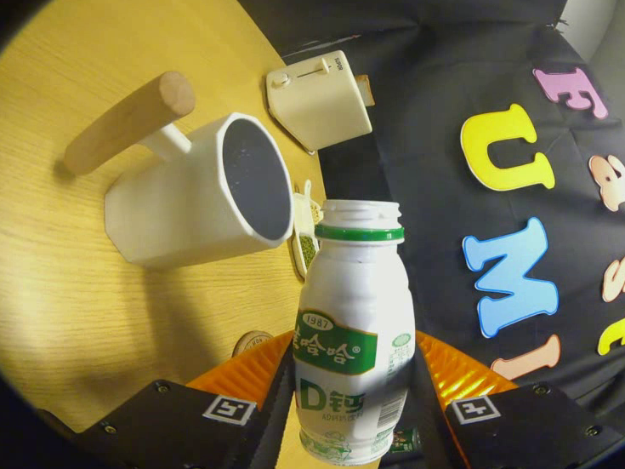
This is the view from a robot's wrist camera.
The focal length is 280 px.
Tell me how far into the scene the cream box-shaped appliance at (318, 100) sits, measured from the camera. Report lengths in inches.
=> Around 15.7 inches.
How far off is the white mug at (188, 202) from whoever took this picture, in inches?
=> Around 4.7 inches.
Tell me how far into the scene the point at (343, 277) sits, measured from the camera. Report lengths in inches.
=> Around 4.1 inches.
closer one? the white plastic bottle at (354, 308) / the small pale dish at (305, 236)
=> The white plastic bottle.
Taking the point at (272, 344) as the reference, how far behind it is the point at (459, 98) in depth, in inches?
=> Around 20.7 inches.
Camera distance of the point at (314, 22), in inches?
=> Around 25.8 inches.
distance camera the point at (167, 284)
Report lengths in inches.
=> Around 7.3 inches.
